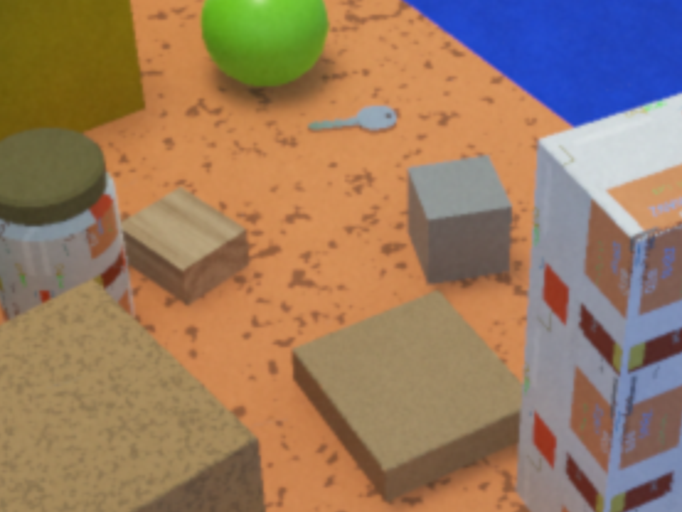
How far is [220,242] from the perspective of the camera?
817 mm

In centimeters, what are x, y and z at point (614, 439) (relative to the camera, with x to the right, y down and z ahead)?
(10.6, 7.1, 60.5)

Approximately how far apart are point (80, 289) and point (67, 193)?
0.054 metres

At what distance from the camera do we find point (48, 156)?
2.436ft

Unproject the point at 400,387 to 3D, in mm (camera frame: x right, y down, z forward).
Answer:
(28, 62, 738)

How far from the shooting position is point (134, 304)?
2.693ft

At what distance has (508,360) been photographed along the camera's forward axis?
78.1 centimetres

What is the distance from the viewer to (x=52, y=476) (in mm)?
610

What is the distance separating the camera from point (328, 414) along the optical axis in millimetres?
744

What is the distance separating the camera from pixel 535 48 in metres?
2.561

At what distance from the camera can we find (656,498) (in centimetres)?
64.5

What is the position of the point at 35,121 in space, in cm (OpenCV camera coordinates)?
(-17.4, -7.7, 91.1)

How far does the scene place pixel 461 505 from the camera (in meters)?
0.712
